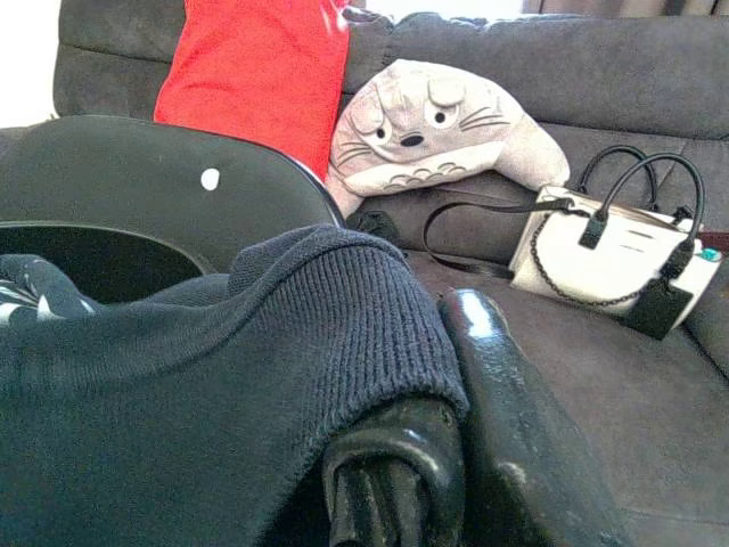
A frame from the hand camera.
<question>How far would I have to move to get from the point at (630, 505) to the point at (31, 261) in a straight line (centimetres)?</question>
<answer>Around 61.2 cm, point to point.</answer>
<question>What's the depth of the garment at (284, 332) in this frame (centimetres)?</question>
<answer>Maybe 8.4 cm.</answer>
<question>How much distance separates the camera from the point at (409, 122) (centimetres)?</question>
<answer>It's 81.9 cm away.</answer>
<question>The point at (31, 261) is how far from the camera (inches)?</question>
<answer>Maybe 6.7 in.</answer>
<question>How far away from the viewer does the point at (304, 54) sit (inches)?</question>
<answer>Estimated at 35.7 in.</answer>
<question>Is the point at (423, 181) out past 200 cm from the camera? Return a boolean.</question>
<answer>False</answer>
